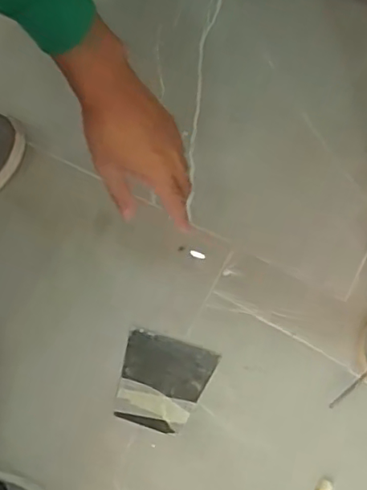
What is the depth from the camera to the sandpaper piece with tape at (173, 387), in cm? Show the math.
Edge pixels: (128, 338), (216, 367)
Physical size parallel to the image plane ≈ 10.4 cm
Size in pixels = √((216 - 128)² + (367 - 338)²) = 93 px
Focal length ≈ 550 px
Distance = focal length · physical size / size in pixels = 550 · 10.4 / 93 = 61.5 cm
